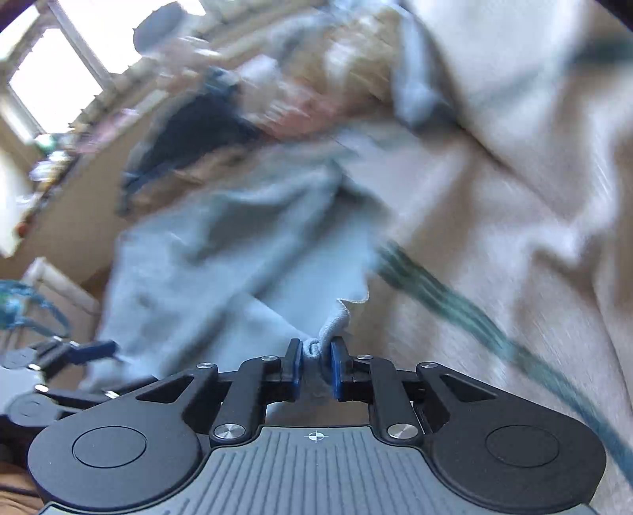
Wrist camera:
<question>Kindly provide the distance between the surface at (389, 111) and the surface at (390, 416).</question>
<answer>0.389 m.</answer>
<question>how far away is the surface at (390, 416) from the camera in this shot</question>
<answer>0.060 m.</answer>
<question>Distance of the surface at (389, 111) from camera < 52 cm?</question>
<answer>Yes.</answer>
